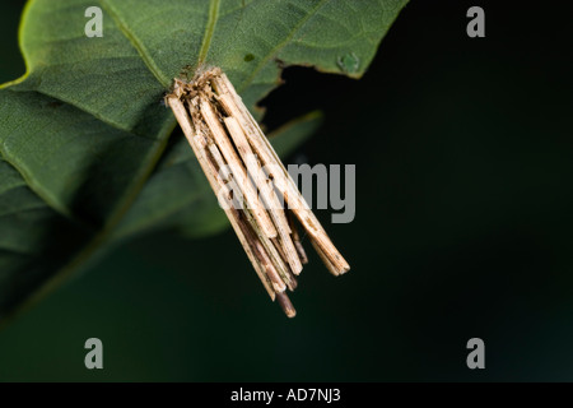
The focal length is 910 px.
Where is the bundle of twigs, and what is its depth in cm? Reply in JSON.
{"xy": [250, 182], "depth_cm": 7.4}
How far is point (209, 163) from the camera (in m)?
0.07
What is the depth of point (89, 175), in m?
0.09
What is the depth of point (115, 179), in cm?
9.3
